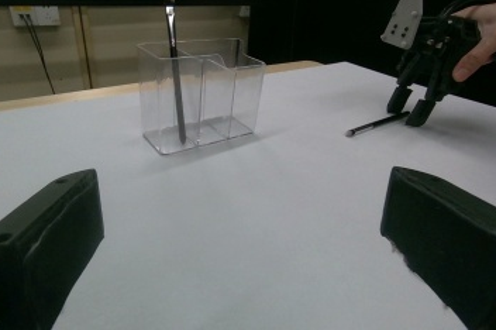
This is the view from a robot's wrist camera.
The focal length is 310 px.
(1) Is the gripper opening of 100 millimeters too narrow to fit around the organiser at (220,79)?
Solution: Yes.
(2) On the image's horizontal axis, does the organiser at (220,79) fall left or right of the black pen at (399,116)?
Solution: Left.
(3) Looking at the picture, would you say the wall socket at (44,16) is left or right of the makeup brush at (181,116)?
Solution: Left.
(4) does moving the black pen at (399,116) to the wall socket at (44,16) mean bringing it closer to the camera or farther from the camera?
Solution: Farther.
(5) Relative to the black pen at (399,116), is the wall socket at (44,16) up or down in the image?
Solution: Up.
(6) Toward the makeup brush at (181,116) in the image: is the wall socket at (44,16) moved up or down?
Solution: Down.
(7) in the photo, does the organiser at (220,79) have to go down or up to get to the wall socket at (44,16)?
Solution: Up.
